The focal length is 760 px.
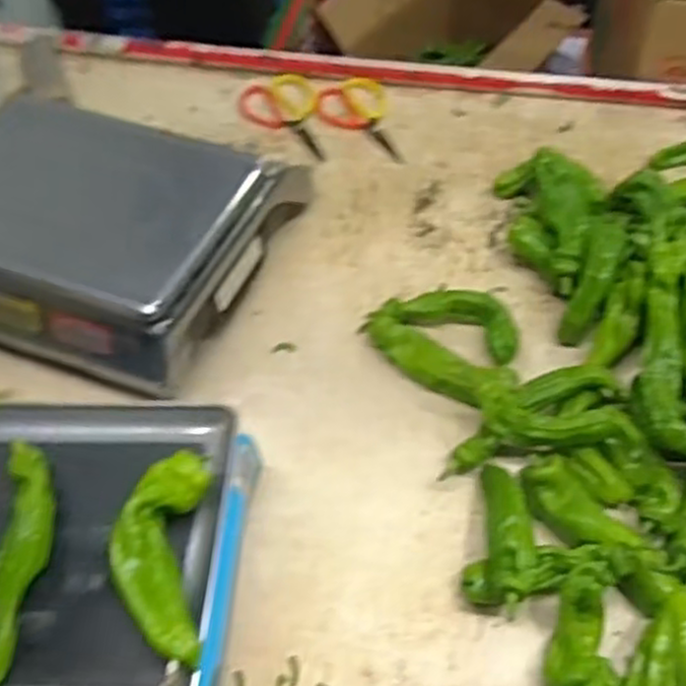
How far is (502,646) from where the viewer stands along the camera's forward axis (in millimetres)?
597

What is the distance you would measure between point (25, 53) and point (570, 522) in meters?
0.966

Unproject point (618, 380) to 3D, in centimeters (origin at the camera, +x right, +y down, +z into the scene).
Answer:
(25.9, 3.5, 69.6)

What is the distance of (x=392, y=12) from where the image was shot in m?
2.102

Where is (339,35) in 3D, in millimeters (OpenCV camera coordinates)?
(-3, -768, 2003)

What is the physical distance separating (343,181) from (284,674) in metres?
0.590

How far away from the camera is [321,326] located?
81.9 cm

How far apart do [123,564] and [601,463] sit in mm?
409

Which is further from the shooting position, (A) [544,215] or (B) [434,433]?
(A) [544,215]

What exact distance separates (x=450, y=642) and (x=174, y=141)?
1.836 ft

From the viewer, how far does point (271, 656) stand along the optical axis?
23.80 inches

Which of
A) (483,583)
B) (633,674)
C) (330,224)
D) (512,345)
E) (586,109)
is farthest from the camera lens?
(586,109)

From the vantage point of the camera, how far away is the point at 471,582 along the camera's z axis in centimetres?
59.8

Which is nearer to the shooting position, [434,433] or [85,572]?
[85,572]

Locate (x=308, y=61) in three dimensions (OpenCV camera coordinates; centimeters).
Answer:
(-4.4, -38.3, 109.2)

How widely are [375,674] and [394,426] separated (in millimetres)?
230

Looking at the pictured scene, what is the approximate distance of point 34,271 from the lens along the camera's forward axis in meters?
0.749

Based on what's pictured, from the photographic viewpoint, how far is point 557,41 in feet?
6.815

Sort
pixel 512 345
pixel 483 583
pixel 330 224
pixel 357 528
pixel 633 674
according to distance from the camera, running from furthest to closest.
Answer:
pixel 330 224
pixel 512 345
pixel 357 528
pixel 483 583
pixel 633 674

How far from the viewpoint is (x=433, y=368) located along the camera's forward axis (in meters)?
0.742

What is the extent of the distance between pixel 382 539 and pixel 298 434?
139mm

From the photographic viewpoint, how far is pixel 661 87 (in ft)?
3.333

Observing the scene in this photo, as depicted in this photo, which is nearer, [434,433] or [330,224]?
[434,433]
